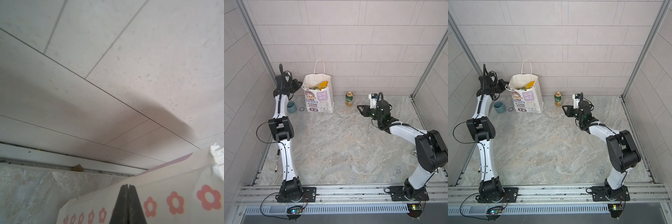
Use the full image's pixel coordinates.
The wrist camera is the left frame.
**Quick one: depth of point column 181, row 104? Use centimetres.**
17.3 centimetres

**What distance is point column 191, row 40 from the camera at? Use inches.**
4.1 inches

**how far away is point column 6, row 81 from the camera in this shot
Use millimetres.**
143 millimetres

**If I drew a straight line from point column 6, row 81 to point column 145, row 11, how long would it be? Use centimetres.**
14.6 centimetres

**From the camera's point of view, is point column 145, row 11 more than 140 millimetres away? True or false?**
False

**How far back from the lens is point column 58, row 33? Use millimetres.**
105 millimetres

